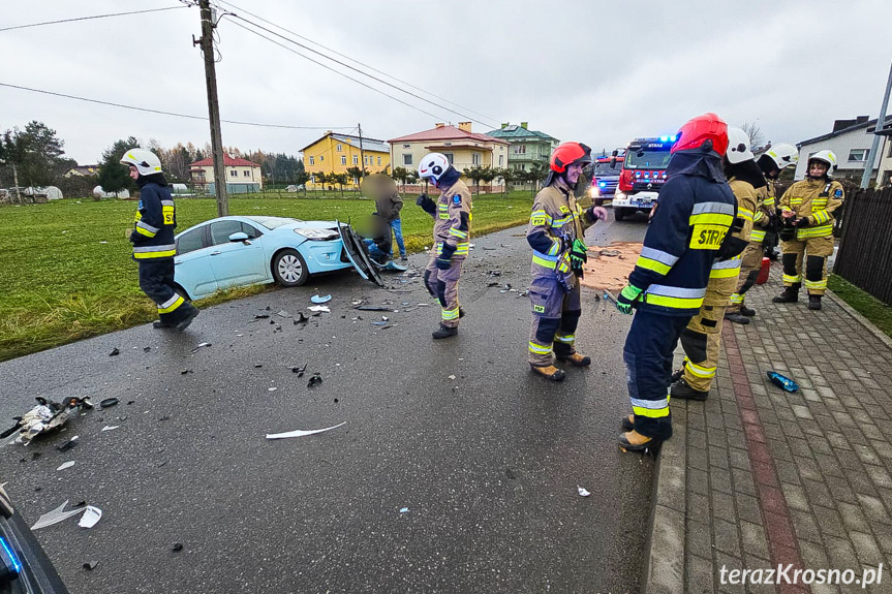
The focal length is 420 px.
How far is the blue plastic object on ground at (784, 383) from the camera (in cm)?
357.0
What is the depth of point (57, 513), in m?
2.377
